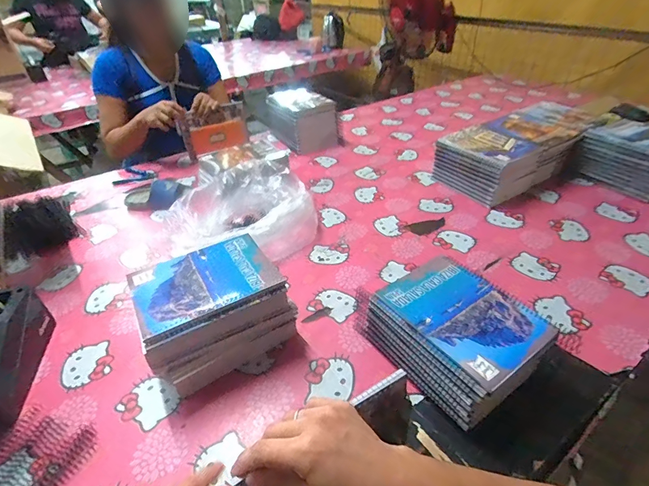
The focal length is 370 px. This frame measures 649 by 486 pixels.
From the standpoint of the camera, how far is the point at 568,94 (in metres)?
1.83

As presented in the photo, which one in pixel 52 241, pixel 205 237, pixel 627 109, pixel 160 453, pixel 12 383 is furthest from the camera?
pixel 627 109

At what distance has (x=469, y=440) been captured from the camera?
1.557 feet

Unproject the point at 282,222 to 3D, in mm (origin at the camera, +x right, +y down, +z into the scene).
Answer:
(-86, -42, 767)

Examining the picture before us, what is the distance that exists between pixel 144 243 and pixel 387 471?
752 millimetres

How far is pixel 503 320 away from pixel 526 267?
0.30 metres

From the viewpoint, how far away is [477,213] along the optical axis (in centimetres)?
91.4

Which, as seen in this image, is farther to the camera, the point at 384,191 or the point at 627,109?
the point at 627,109

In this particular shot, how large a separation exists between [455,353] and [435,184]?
25.89 inches

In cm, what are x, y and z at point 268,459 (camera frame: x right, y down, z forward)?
(-4.4, 16.9, 29.2)

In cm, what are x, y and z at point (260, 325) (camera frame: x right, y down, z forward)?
(-9.1, 11.9, 53.4)

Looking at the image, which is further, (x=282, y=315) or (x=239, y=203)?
(x=239, y=203)

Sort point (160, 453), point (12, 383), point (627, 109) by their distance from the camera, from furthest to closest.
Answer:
1. point (627, 109)
2. point (12, 383)
3. point (160, 453)

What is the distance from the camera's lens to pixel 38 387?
1.850 feet

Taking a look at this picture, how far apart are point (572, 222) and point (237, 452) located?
2.790ft

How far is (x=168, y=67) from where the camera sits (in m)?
1.27

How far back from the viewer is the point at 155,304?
0.52 metres

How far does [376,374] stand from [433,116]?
122.6 centimetres

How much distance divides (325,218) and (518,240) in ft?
1.43

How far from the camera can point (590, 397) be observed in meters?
0.53

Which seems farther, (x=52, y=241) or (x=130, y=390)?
(x=52, y=241)

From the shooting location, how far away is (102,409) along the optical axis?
1.735 feet

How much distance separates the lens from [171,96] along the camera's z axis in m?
1.24
